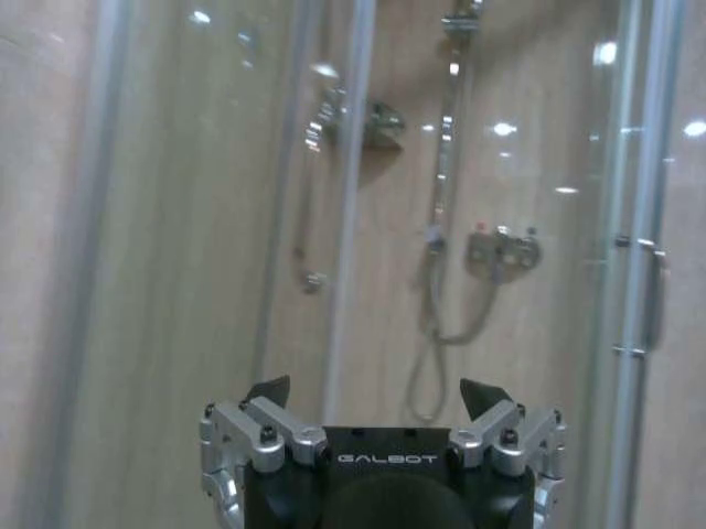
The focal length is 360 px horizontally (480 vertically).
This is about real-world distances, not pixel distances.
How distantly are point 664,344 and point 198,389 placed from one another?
1.12 meters

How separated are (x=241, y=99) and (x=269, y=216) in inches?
9.05

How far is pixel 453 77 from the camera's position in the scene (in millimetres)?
1180

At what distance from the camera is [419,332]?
1.13m

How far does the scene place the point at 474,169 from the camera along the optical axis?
1135mm

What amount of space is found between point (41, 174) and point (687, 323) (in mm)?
1355

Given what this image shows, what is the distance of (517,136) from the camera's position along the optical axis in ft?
3.60

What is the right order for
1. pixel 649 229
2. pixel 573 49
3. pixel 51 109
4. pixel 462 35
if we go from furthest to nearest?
pixel 462 35 > pixel 573 49 > pixel 649 229 > pixel 51 109

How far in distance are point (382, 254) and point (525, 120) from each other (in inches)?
21.22

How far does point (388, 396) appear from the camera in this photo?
114.0 cm

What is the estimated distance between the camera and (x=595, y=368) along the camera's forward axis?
95.2 centimetres

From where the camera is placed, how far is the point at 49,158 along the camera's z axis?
531mm

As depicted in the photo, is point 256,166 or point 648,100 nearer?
point 648,100

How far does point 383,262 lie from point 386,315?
13.3 centimetres

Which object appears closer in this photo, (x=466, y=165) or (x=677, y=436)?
(x=677, y=436)

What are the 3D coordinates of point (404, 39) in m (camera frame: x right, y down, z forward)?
(0.169, -0.605, 1.255)

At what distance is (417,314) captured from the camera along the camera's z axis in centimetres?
114.3

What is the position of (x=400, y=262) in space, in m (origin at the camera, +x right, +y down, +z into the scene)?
(0.147, -0.017, 1.186)

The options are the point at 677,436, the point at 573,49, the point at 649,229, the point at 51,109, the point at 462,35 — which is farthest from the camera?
the point at 462,35

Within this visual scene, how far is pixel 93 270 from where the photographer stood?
1.837 ft

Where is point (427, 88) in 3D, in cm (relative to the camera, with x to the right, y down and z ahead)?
(24.1, -45.8, 121.2)

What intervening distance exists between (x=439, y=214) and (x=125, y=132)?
855 millimetres
